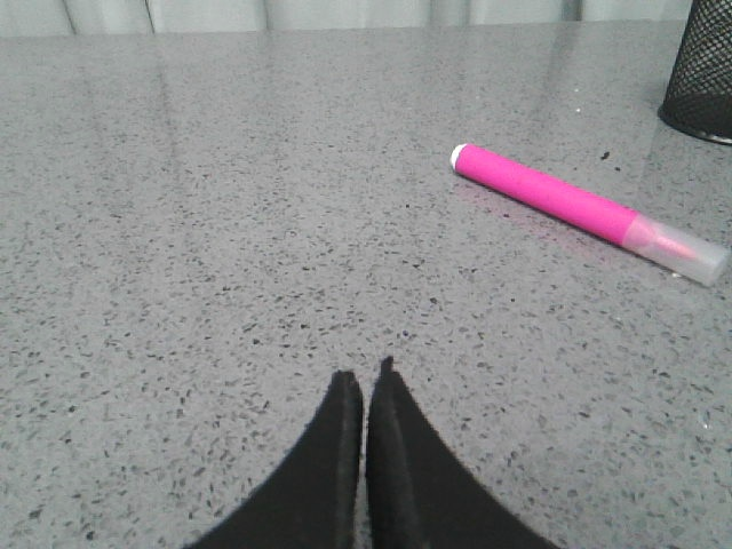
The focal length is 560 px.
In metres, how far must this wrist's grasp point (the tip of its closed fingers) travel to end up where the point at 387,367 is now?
0.062

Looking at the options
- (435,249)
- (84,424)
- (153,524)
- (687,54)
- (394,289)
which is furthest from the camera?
(687,54)

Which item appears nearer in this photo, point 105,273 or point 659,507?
point 659,507

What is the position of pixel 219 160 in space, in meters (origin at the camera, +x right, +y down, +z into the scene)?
(-0.083, -0.051, 0.317)

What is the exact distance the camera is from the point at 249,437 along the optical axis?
0.164 metres

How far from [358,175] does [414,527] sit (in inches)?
9.72

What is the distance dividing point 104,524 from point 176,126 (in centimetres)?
26.7

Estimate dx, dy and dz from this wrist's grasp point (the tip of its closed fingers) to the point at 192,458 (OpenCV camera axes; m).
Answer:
(-0.048, 0.024, 0.042)

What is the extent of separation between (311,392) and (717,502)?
0.373 feet

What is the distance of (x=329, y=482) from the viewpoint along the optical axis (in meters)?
0.074

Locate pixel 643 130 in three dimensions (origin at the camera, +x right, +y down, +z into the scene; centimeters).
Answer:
(16.6, -7.3, 34.2)

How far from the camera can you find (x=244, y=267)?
0.233 m

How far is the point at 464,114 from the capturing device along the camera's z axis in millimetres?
370

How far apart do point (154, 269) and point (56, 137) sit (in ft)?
0.559

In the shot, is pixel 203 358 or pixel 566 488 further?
pixel 203 358

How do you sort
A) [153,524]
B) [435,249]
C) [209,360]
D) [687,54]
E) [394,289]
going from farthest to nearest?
[687,54] → [435,249] → [394,289] → [209,360] → [153,524]

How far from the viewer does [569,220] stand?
251mm

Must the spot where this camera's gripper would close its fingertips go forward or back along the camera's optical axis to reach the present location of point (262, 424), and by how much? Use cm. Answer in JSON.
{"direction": "forward", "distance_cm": 5.1}

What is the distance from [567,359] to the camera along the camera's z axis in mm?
187

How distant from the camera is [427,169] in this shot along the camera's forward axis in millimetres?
305

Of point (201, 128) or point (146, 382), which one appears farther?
point (201, 128)

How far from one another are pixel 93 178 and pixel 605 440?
269 mm

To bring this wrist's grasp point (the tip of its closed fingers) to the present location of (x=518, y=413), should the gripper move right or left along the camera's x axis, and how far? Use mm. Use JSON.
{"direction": "right", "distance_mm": 46}

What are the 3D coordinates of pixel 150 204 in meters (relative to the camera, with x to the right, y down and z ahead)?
(-0.106, -0.023, 0.277)

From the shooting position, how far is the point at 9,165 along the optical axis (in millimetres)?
315

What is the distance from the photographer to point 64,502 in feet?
0.486

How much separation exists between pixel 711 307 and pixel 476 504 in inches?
7.04
